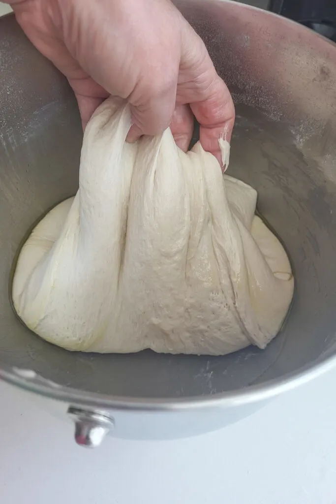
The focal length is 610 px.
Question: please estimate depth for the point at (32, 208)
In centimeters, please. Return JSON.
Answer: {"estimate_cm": 55.3}

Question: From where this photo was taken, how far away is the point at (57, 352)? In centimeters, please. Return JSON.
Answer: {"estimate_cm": 49.1}

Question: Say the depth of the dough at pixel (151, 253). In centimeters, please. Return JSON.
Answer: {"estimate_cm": 46.7}

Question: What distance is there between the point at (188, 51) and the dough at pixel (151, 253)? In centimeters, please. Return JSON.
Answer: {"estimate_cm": 15.2}

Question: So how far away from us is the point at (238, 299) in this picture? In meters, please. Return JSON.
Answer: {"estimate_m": 0.486}

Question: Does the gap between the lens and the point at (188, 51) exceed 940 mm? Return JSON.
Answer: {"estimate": false}

